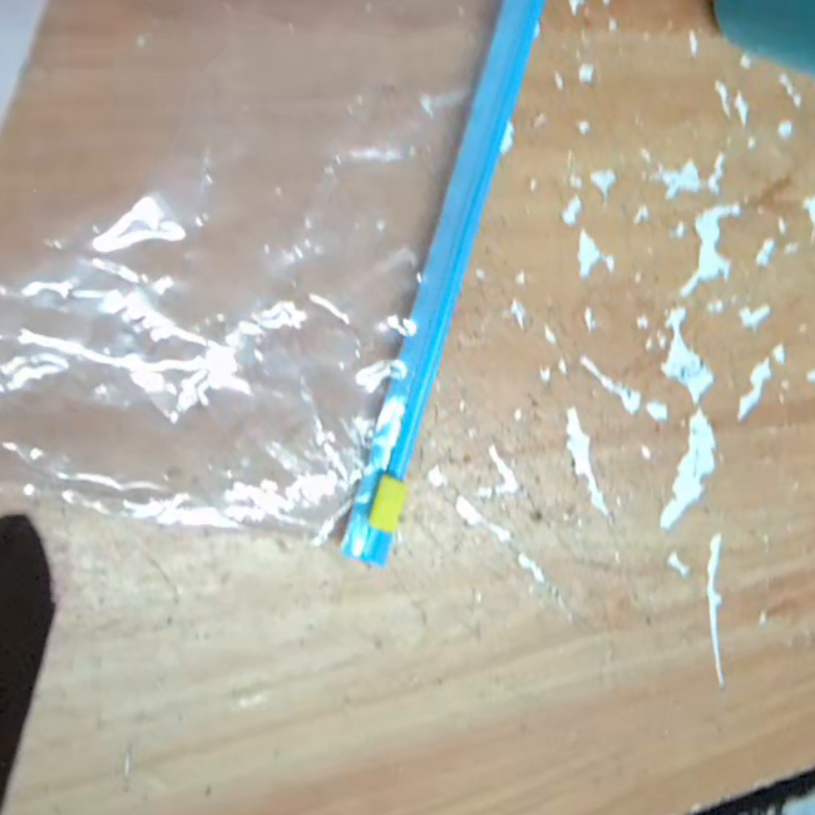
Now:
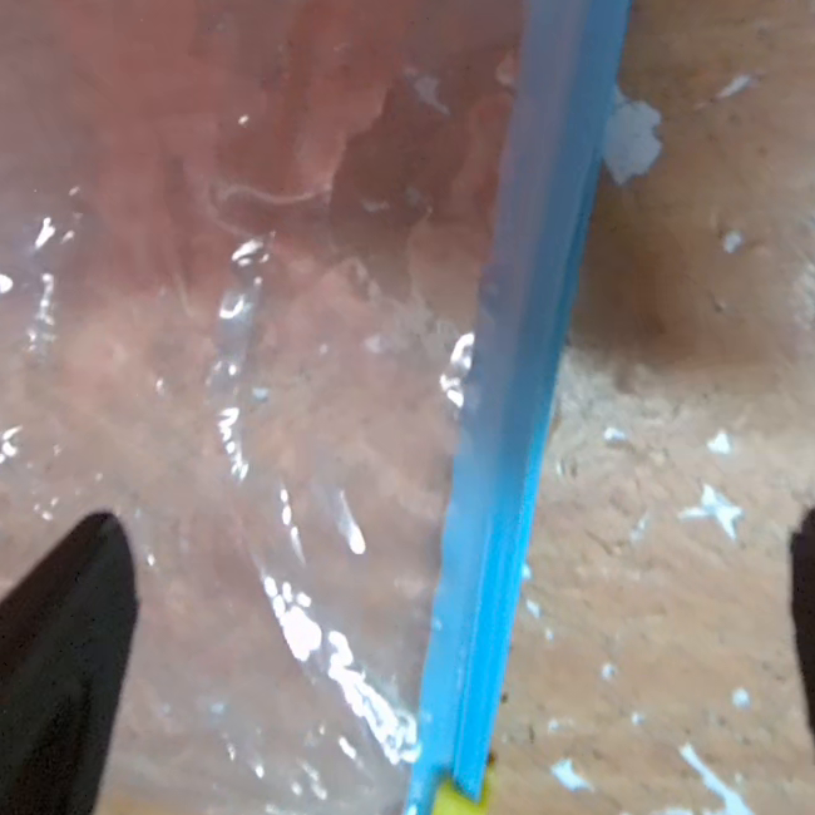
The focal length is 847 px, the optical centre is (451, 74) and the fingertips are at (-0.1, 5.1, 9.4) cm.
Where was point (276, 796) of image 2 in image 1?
[273, 511]
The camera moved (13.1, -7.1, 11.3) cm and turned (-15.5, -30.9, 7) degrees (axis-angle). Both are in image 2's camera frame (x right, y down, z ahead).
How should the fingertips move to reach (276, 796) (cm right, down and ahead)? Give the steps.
Match in image 1: (273, 511)
Lens distortion: small
Without the rotation = (273, 511) rotated by (15.5, 30.9, -7) degrees = (780, 250)
Disparity in y = 250 - 796 = -546 px
Pixels from centre = 250 - 74 = 176 px
Depth = (focal length * move down - pixels from centre * move ahead) / disparity = (847 * (-7.1) - 176 * 11.3) / (-546) = (-6013.7 - 1988.8) / (-546) = -8002.5 / (-546) = 14.7 cm
Right of the camera ≈ -3.1 cm
Down from the camera ≈ 11.8 cm
Offset = (right, down, depth) - fingertips = (-3.1, 11.8, 14.7) - (-0.1, 5.1, 9.4) = (-3.0, 6.7, 5.3) cm
Is that point where the fingertips would close? no
